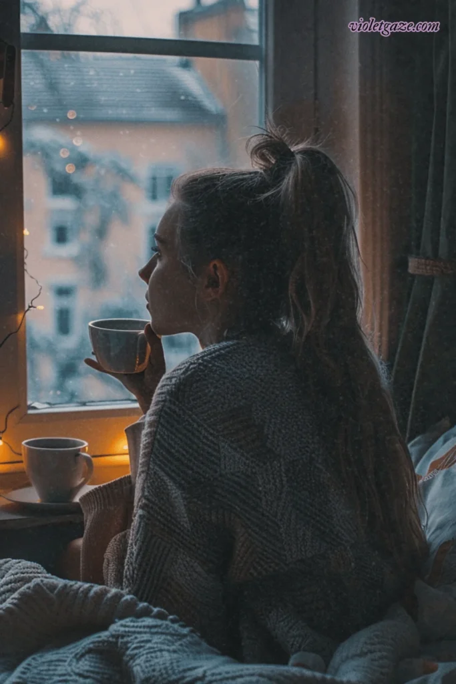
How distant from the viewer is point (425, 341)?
4.38 feet

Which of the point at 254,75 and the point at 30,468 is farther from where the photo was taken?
the point at 254,75

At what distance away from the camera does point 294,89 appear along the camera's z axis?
147 centimetres

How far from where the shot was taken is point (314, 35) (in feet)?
4.82

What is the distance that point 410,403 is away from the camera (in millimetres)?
1376

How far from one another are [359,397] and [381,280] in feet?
1.97

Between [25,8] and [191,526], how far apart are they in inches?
36.2

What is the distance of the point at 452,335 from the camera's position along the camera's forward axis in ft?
4.34

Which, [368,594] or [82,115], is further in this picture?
[82,115]

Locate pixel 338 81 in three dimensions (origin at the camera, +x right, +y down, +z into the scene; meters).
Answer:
(0.19, -0.45, 1.47)

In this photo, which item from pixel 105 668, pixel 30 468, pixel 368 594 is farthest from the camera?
pixel 30 468

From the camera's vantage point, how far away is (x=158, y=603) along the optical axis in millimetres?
794

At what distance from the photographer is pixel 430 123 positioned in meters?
1.41

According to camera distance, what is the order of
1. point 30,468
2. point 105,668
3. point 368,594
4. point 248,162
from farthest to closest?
point 248,162, point 30,468, point 368,594, point 105,668

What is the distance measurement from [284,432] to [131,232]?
0.71 meters

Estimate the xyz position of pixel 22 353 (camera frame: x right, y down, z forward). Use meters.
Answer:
(-0.34, 0.02, 1.38)

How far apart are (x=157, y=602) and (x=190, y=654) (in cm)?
11

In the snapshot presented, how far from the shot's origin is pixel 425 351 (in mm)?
1335

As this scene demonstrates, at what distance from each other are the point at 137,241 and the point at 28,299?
21 centimetres

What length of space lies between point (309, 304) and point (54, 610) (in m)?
0.39

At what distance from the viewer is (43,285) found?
4.58ft

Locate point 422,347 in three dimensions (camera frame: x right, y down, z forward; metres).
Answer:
(0.31, 0.01, 1.34)
